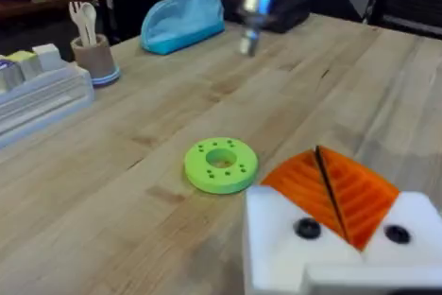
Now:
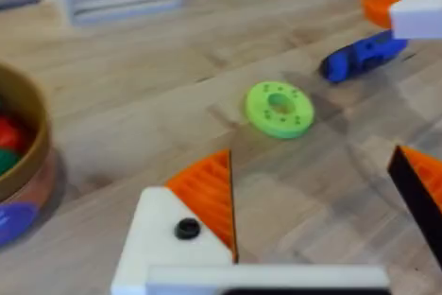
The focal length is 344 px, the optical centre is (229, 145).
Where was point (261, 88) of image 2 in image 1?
[196, 150]
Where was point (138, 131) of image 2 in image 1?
[77, 245]
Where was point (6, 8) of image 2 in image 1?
out of view
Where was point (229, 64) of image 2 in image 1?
[157, 139]
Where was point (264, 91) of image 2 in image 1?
[200, 151]
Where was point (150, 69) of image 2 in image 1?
[75, 173]
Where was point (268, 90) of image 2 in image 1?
[204, 149]
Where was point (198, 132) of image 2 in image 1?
[144, 220]
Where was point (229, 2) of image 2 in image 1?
[141, 81]
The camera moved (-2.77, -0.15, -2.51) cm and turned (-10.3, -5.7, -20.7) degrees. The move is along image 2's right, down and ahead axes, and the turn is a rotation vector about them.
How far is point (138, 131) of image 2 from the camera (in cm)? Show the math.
Same point in image 1: (77, 245)
Lens distortion: small
With the camera's turn undone = (77, 245) rotated by (10.3, 5.7, 20.7) degrees = (105, 129)
Shift in x = 105 − 138 = -33 px
Pixels from centre = 105 − 229 = -124 px
Depth = (focal length × move right − pixels from centre × move ahead) / shift = (344 × (-2.77) − (-124) × (-2.51)) / (-33) = (-952.88 − 311.24) / (-33) = -1264.12 / (-33) = 38.3 cm
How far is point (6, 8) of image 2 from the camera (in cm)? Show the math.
Same point in image 1: out of view, so can't triangulate
Depth by eye ≈ 46.7 cm
